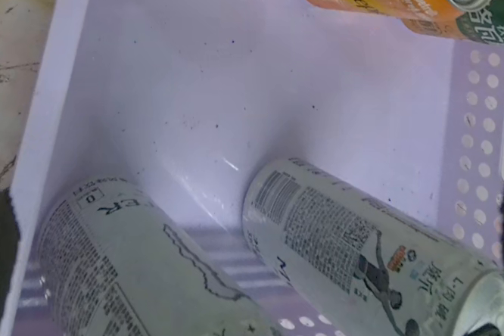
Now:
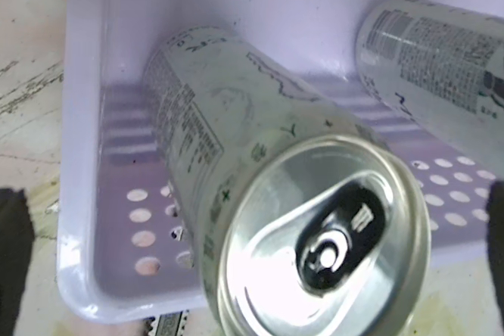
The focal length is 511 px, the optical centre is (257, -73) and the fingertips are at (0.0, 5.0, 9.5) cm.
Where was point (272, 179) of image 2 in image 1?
out of view
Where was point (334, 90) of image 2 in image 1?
[219, 243]
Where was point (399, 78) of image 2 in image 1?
[283, 244]
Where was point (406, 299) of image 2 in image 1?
out of view
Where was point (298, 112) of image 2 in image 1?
[226, 315]
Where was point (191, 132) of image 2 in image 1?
[117, 319]
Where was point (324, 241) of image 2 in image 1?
out of view
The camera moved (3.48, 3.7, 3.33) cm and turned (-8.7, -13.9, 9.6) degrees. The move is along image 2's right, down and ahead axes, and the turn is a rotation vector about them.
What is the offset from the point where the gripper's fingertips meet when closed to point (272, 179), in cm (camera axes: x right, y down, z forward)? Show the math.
Match in image 1: out of view, so can't triangulate
Depth ~ 11.5 cm
Right of the camera ~ 0.3 cm
Down from the camera ~ 5.3 cm
Offset = (right, down, depth) - fingertips = (0.3, 5.3, 11.5) - (0.0, 5.0, 9.5) = (0.3, 0.3, 2.0) cm
If I closed now, would that point be between the fingertips? no
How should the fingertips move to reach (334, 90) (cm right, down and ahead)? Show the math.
Match in image 1: (219, 243)
Lens distortion: small, but non-square pixels can throw off triangulation
Depth ~ 27.8 cm
Right of the camera ~ 4.2 cm
Down from the camera ~ 8.3 cm
Offset = (right, down, depth) - fingertips = (4.2, 8.3, 27.8) - (0.0, 5.0, 9.5) = (4.2, 3.3, 18.3) cm
If I closed now, would that point be between the fingertips? no
